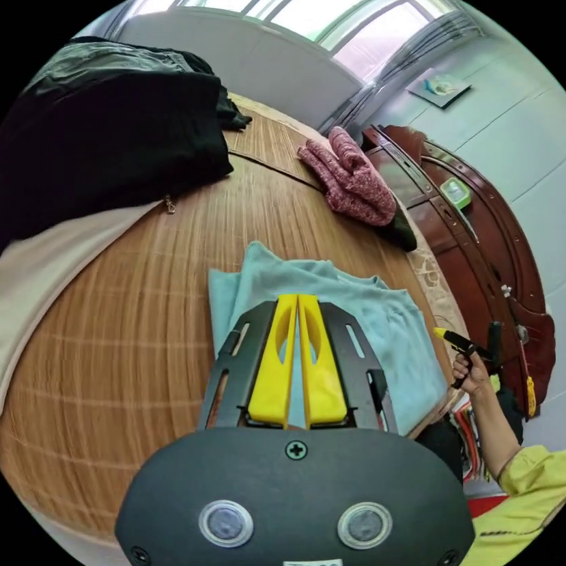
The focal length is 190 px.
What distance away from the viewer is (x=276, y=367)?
7.5 centimetres

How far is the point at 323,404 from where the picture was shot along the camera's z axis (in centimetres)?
6.0

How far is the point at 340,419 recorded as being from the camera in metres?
0.06

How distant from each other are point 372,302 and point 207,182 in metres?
0.44

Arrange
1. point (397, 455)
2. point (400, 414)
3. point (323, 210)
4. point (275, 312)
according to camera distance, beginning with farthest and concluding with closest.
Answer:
1. point (323, 210)
2. point (400, 414)
3. point (275, 312)
4. point (397, 455)

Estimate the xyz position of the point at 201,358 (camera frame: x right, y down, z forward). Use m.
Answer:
(-0.096, 0.086, 0.204)

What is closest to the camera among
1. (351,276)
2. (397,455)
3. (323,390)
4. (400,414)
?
(397,455)

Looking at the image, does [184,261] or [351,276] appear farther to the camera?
[351,276]

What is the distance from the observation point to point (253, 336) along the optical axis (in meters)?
0.09

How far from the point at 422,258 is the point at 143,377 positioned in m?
1.06

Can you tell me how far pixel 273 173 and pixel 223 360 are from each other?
1.783 ft

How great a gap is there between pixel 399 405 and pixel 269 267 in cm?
33.6

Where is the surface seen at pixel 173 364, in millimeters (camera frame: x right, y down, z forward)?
(-124, 88, 184)

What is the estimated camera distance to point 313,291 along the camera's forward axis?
0.32 m

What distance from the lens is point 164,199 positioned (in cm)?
27.4

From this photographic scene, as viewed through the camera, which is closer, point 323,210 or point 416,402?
point 416,402

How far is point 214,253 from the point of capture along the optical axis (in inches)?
11.33

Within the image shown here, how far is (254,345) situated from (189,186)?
0.34m

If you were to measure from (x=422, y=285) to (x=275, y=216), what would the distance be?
720mm

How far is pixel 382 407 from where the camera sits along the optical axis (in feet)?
0.19

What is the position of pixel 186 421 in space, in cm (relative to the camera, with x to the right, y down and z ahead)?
(-10.7, 14.4, 15.7)

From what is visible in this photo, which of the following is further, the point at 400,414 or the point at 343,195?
the point at 343,195

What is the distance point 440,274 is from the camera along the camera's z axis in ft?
2.42
